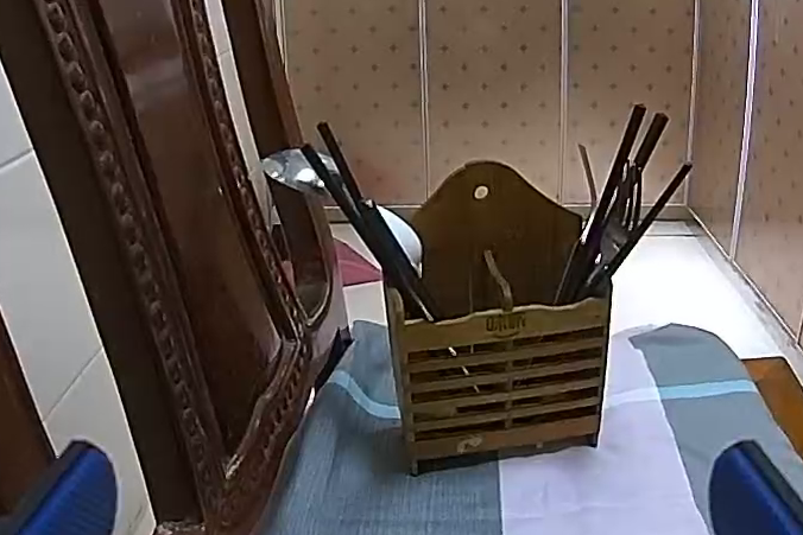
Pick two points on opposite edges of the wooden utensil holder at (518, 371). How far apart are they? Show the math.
Physical size ≈ 19.8 cm
Opposite edges: (479, 162), (518, 449)
Size in pixels = √((518 - 479)² + (449 - 162)²) = 290 px
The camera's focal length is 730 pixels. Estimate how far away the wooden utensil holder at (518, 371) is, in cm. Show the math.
Distance = focal length · physical size / size in pixels = 730 · 19.8 / 290 = 49.8 cm
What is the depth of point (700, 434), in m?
0.48
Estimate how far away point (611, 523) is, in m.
0.42
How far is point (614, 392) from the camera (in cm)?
54.6
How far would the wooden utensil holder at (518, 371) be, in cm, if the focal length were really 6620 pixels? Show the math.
Distance = focal length · physical size / size in pixels = 6620 · 19.8 / 290 = 452.0 cm
